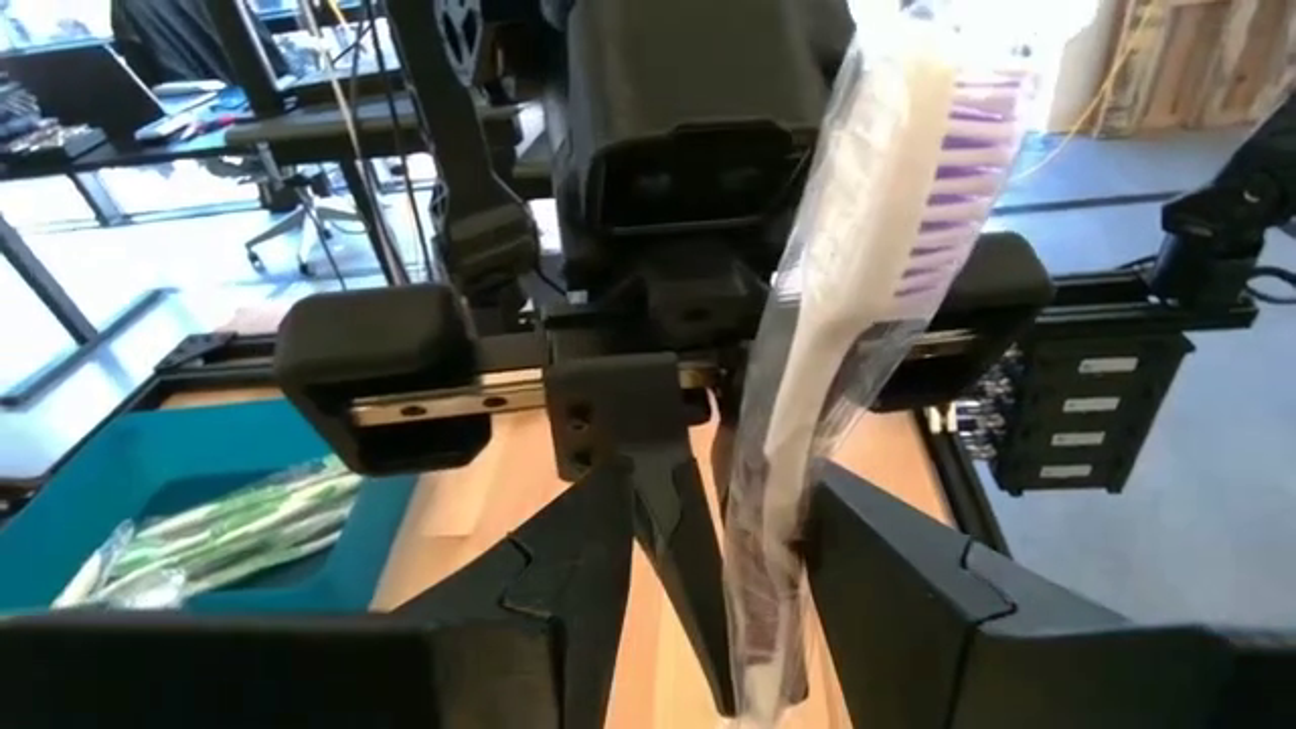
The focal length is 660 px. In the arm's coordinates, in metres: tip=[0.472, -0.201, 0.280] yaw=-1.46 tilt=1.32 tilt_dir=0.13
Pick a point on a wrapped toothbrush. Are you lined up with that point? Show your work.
Wrapped toothbrush: at (851, 304)
Going straight down, the gripper lands at: (722, 644)
Offset right in the image ≈ 0.017 m
Offset up in the image ≈ -0.007 m (measured parallel to the ground, though from here the point appears above the landing spot)
Image right, in the arm's axes = (cos(yaw), sin(yaw)) = (cos(-1.46), sin(-1.46)) = (0.111, -0.994)
Image up, in the arm's axes = (-sin(yaw), cos(yaw)) = (0.994, 0.111)
Move = offset right × image right + offset up × image up = 0.017 × (0.111, -0.994) + (-0.007) × (0.994, 0.111) = (-0.005, -0.018) m
New position = tip + move = (0.472, -0.201) + (-0.005, -0.018) = (0.467, -0.219) m
Distance to move = √((-0.005)² + (-0.018)²) = 0.019 m
Lined up (within 0.02 m)? 0.019 < 0.02, so yes
